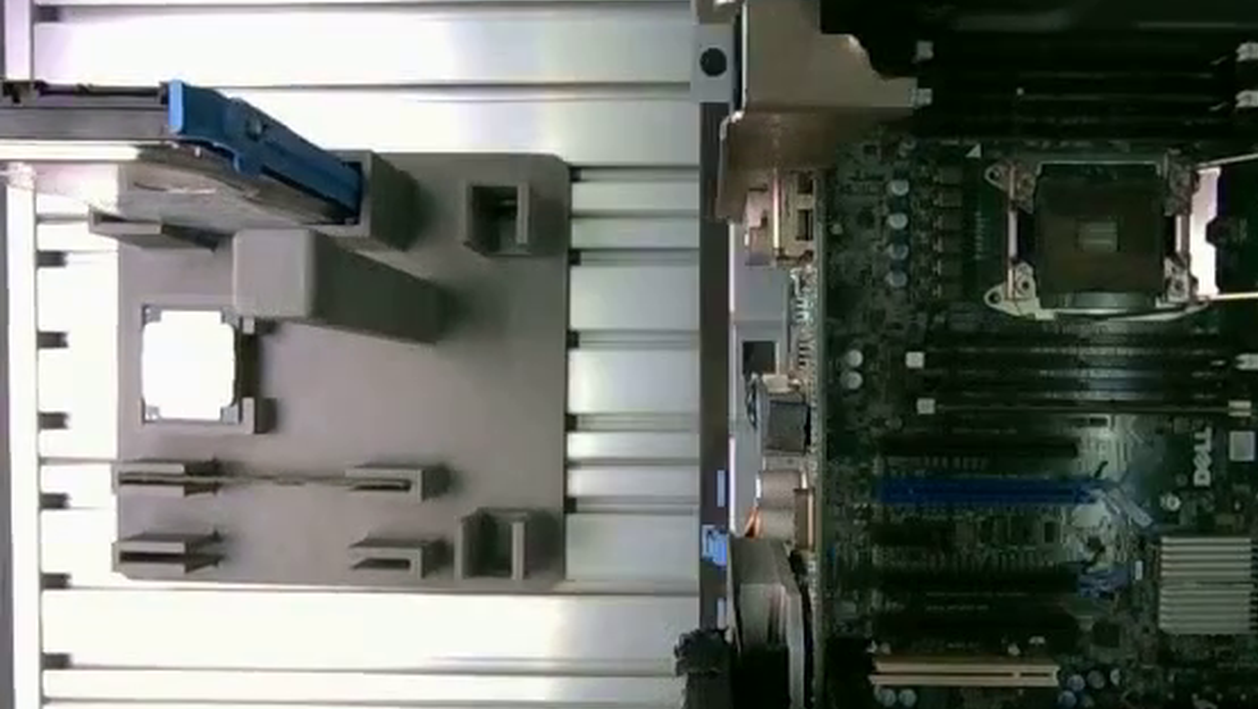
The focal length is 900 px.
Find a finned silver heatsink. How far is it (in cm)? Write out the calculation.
Position in the image: (1209, 573)
Endpoints: (1210, 537), (1210, 635)
Span in the image = 635 - 537 = 98 px
Physical span: about 4.5 cm
Depth = focal length * physical span / span in the image = 900 * 4.5 / 98 = 41.3 cm
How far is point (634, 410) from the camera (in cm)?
43.0
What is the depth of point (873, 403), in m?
0.41
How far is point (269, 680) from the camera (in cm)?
43.9
